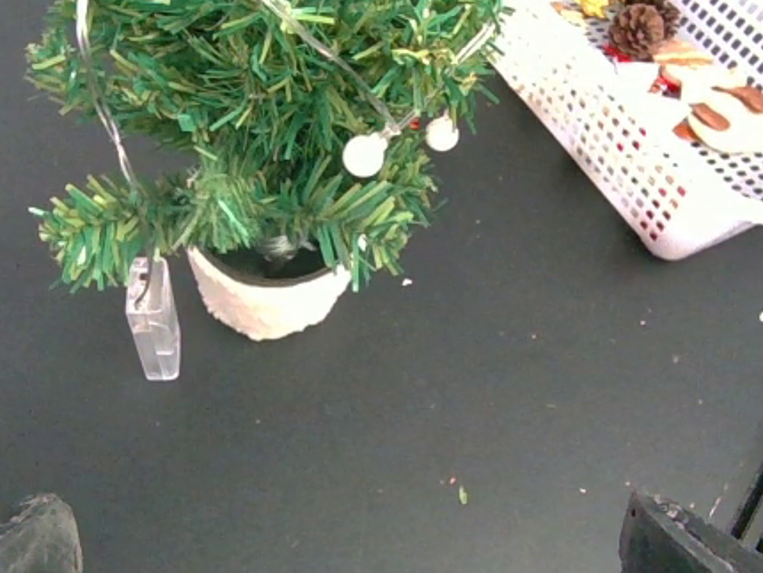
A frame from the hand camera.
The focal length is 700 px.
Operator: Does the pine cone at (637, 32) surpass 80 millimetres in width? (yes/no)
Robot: no
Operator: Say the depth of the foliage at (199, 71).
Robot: 0.244 metres
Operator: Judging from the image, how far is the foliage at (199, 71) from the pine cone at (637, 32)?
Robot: 0.475 metres
